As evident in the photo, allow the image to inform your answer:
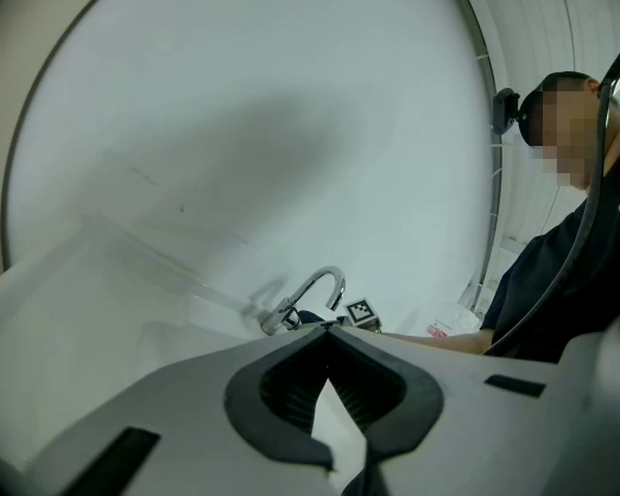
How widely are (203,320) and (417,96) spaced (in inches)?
39.59

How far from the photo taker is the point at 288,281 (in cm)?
52.6

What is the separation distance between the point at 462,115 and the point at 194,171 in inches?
51.84

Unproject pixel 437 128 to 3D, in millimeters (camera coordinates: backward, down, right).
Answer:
(-607, -548, 577)

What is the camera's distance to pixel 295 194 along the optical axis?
0.436 meters

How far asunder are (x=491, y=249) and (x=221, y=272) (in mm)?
3511

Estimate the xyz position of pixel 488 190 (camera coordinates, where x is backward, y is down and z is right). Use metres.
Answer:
(-1.299, -0.589, 1.845)

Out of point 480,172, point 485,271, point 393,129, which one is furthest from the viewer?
point 485,271

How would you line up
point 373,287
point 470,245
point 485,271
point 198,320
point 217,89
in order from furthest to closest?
point 485,271 → point 470,245 → point 373,287 → point 198,320 → point 217,89

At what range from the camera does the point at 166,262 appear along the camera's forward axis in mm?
352

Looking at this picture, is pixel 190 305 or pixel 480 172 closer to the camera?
pixel 190 305

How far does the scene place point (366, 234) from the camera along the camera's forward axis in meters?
0.608

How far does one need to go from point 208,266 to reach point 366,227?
492 mm

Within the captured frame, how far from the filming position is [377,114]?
44.7 centimetres

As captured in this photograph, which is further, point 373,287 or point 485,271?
point 485,271

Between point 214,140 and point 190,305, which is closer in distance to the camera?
point 214,140

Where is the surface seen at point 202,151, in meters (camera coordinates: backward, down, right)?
(-0.306, -0.191, -0.219)

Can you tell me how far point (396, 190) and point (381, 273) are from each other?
0.360m

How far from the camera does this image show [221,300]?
0.447 m

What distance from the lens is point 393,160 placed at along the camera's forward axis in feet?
1.795

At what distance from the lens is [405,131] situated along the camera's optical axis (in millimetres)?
524

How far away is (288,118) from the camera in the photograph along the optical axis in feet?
1.150

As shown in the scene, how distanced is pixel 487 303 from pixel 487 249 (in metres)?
2.791
